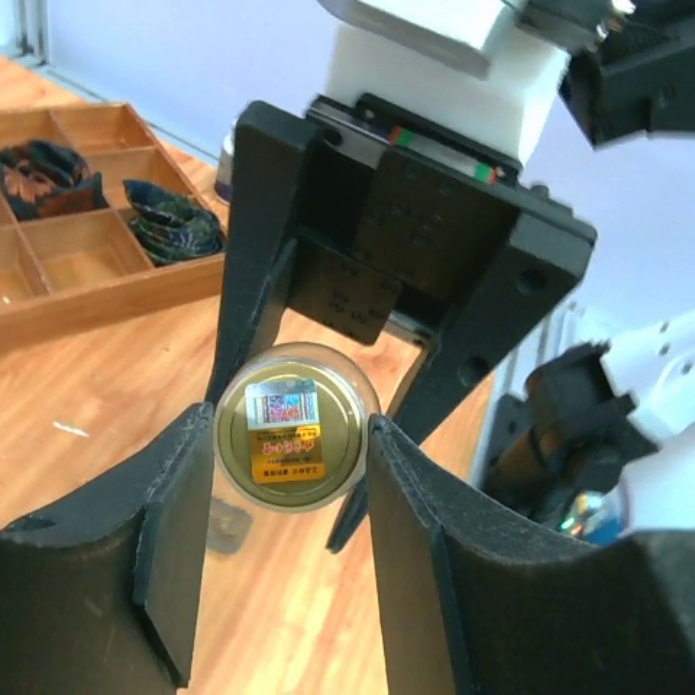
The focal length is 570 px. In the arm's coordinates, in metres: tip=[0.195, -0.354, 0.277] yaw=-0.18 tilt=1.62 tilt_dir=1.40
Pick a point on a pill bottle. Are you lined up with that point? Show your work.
Pill bottle: at (294, 409)
Going straight down, the gripper lands at: (292, 423)
Gap right in the image ≈ -0.001 m
Gap up in the image ≈ -0.001 m
Image right, in the arm's axes = (cos(yaw), sin(yaw)) = (cos(-0.18), sin(-0.18)) = (0.984, -0.179)
Image up, in the arm's axes = (-sin(yaw), cos(yaw)) = (0.179, 0.984)
Move = gap right × image right + gap up × image up = -0.001 × (0.984, -0.179) + (-0.001) × (0.179, 0.984) = (-0.001, -0.001) m
New position = tip + move = (0.195, -0.354) + (-0.001, -0.001) = (0.194, -0.355) m
Distance to move = √((-0.001)² + (-0.001)²) = 0.001 m
Lined up (within 0.02 m)? 0.001 < 0.02, so yes
